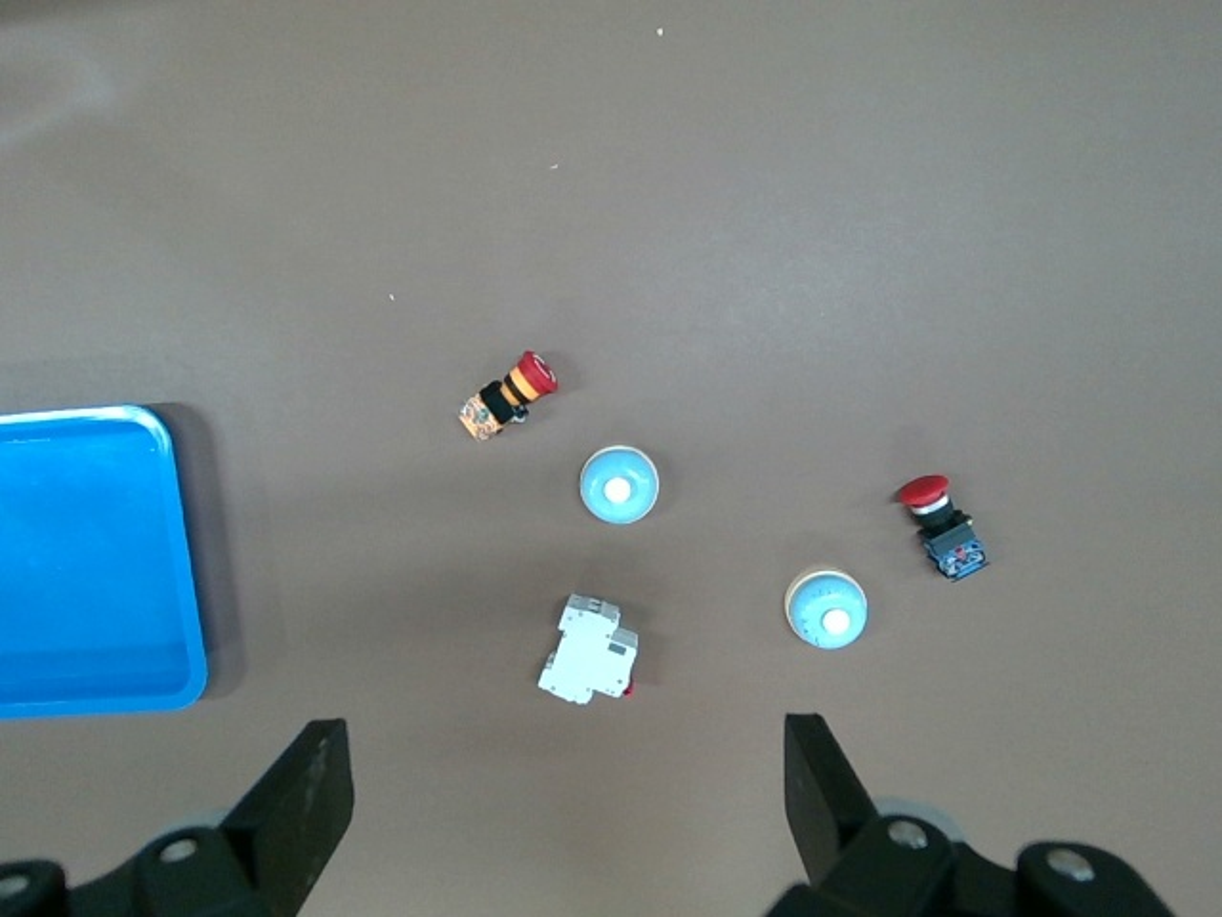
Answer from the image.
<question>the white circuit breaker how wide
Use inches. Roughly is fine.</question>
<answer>2 inches.</answer>
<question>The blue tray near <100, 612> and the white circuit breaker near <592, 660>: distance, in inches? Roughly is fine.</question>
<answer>18 inches.</answer>
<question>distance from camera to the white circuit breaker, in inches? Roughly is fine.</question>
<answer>23 inches.</answer>
